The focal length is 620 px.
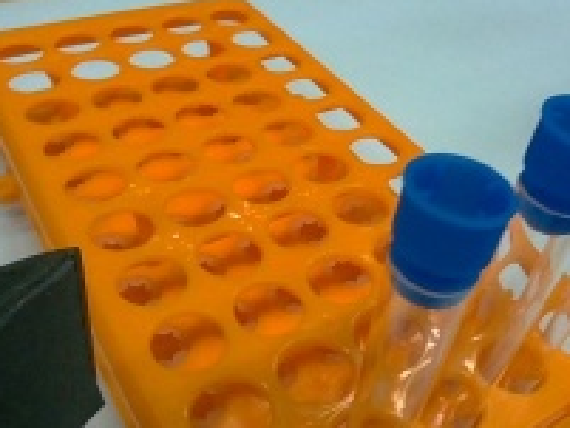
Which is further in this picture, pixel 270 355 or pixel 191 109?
pixel 191 109

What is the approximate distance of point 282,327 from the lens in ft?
0.53

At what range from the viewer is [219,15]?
0.963 feet

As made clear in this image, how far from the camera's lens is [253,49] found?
0.870 ft

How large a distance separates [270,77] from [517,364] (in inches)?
5.82

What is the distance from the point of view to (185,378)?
14.3cm

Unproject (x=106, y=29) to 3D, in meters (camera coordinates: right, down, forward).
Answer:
(-0.074, -0.077, 0.269)

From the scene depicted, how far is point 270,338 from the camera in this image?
153mm

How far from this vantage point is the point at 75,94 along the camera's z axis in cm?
23.1

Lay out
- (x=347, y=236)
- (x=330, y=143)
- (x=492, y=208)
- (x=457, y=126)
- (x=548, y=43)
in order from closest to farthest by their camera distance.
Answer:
(x=492, y=208) < (x=347, y=236) < (x=330, y=143) < (x=457, y=126) < (x=548, y=43)

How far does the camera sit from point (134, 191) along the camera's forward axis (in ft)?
0.63

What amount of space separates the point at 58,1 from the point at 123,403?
12.42 inches

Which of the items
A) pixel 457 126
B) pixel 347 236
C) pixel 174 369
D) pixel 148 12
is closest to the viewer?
pixel 174 369

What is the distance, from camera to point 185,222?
0.19m

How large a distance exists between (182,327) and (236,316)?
0.01 m

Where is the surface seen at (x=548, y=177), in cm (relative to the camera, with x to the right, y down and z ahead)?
(4.1, -0.6, 9.3)

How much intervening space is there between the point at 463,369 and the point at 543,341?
2.4 cm

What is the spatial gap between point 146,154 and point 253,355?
3.44 inches

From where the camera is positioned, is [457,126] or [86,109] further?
[457,126]

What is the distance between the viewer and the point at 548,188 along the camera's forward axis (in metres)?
0.09

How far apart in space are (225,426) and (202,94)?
13.6cm

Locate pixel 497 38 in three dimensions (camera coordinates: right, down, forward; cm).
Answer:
(13.9, -11.4, 39.8)

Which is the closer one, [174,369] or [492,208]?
[492,208]
